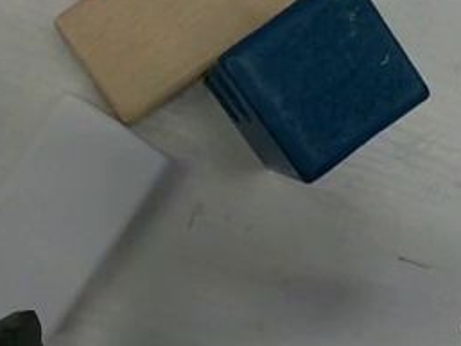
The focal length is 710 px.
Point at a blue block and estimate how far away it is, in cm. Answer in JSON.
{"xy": [323, 77], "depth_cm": 12.9}
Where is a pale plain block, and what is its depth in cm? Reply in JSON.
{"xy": [155, 27], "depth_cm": 16.6}
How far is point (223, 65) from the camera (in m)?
0.129
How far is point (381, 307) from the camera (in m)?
0.197
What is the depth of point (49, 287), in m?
0.182
